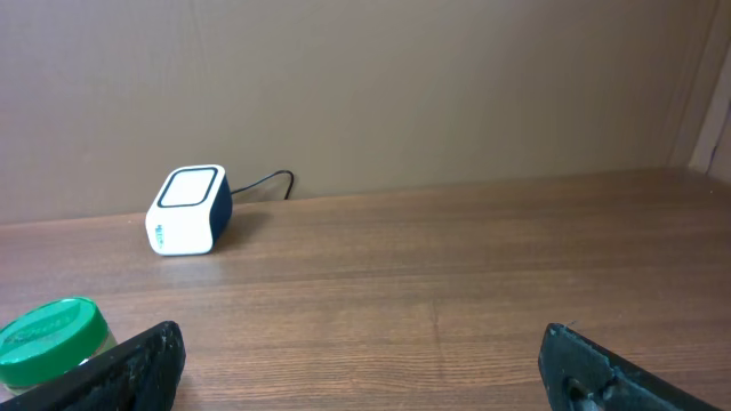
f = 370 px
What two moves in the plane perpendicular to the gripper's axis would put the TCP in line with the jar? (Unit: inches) 7.5 left / 3.8 down
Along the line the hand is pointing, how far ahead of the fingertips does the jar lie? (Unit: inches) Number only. 3.8
